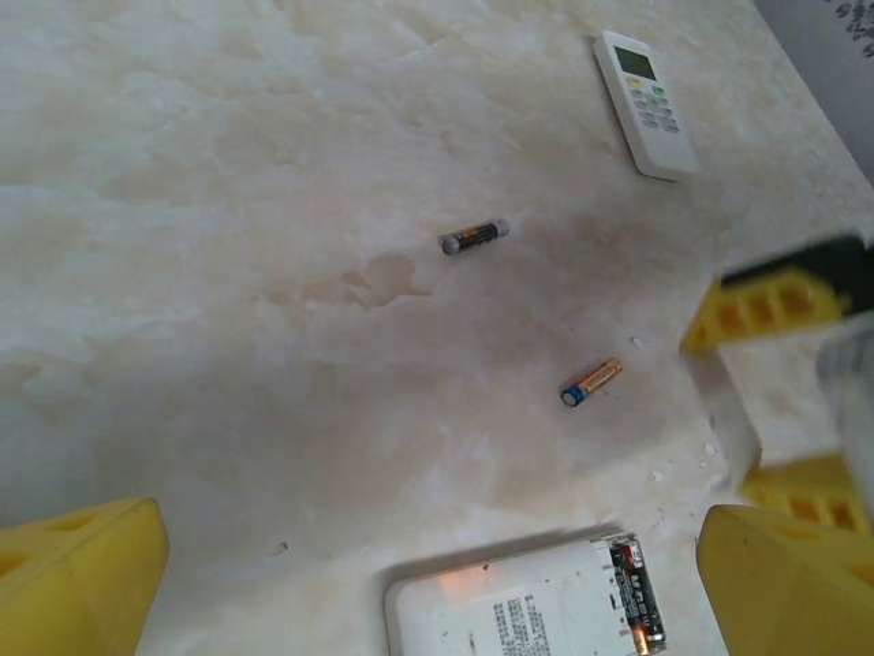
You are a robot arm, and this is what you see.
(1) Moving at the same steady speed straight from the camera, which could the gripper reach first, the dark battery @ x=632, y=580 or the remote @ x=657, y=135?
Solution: The dark battery
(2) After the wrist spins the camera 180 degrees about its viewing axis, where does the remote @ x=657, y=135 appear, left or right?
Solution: Left
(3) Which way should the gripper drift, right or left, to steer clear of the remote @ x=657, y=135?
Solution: Left
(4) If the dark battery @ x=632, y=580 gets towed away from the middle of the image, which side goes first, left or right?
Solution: Right
